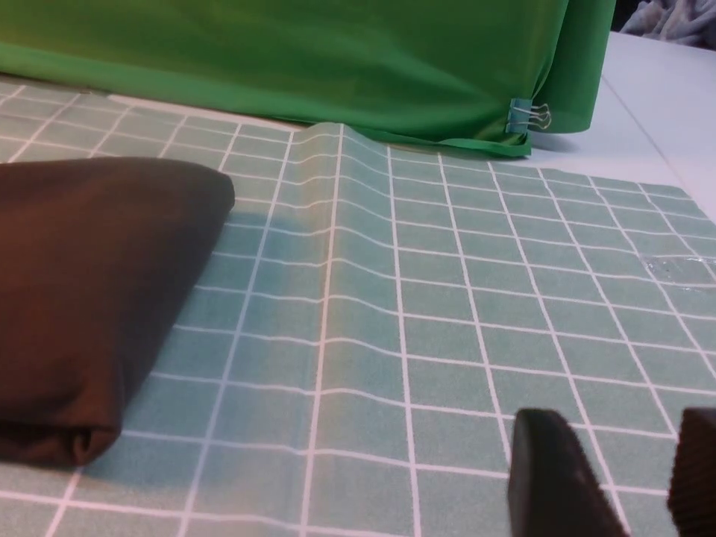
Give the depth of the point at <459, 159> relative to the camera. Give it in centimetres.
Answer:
approx. 63 cm
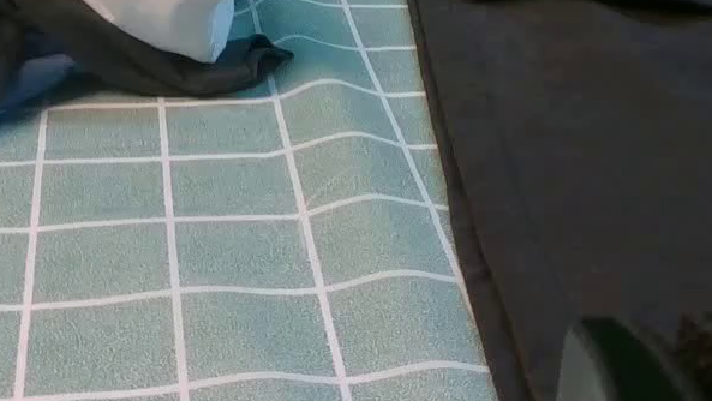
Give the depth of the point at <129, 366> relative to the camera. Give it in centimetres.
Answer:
approx. 32 cm
